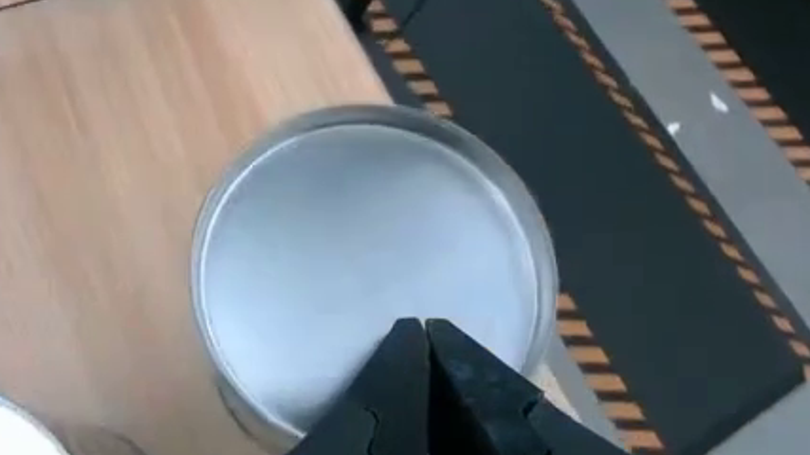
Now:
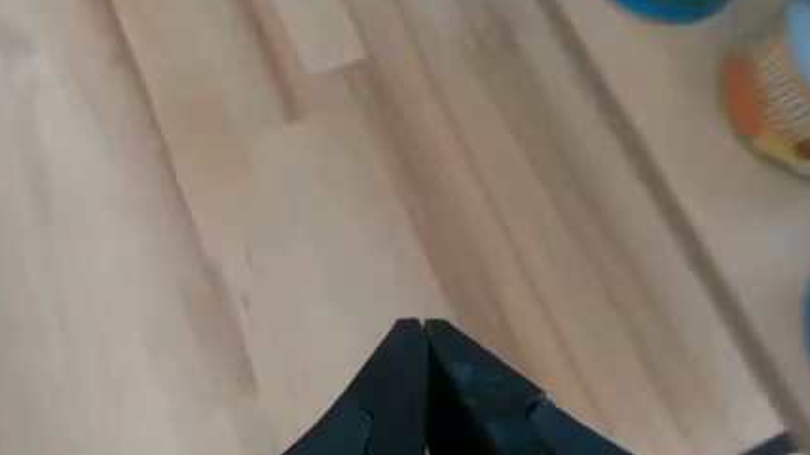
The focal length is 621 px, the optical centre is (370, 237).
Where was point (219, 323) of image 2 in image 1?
out of view
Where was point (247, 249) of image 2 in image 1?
out of view
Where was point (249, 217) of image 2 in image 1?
out of view
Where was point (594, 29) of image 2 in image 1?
out of view
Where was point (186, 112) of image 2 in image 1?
out of view
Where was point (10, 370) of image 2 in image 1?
out of view
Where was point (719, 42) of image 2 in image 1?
out of view
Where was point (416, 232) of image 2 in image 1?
out of view
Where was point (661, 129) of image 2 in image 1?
out of view
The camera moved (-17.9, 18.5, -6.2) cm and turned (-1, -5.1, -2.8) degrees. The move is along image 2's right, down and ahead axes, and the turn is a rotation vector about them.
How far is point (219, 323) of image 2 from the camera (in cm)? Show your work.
In image 1: out of view, so can't triangulate
Depth ≈ 32.3 cm
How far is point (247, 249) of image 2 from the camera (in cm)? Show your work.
In image 1: out of view, so can't triangulate
Depth ≈ 33.8 cm
